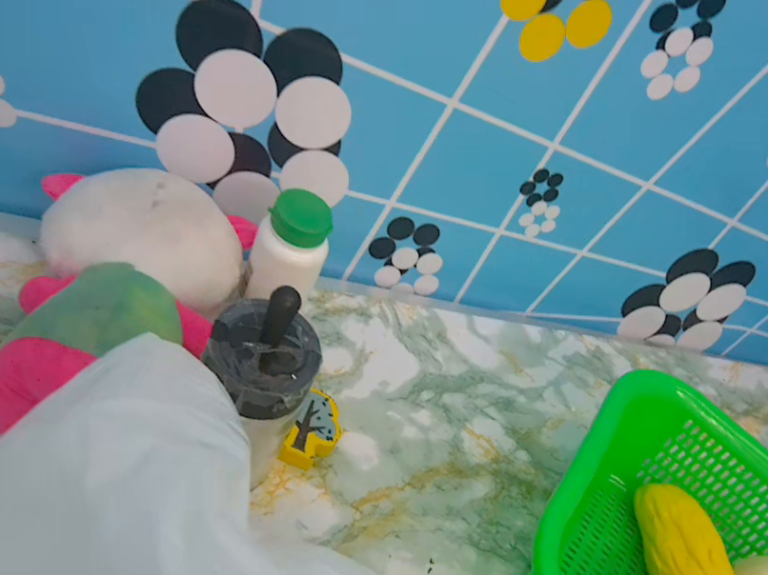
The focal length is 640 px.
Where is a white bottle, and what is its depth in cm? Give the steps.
Pixel: (297, 228)
Edge pixels: (256, 237), (325, 260)
Span in pixels = sqrt((325 - 256)^2 + (260 - 237)^2) = 73 px
Physical span ≈ 4.8 cm
Depth = focal length * physical span / span in pixels = 640 * 4.8 / 73 = 42.1 cm
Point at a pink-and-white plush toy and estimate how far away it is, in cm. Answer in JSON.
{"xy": [138, 245], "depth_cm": 40.0}
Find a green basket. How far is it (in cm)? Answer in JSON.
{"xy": [665, 435], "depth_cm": 52.8}
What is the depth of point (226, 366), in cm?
33.5
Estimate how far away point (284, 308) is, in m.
0.323
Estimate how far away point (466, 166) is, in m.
0.533
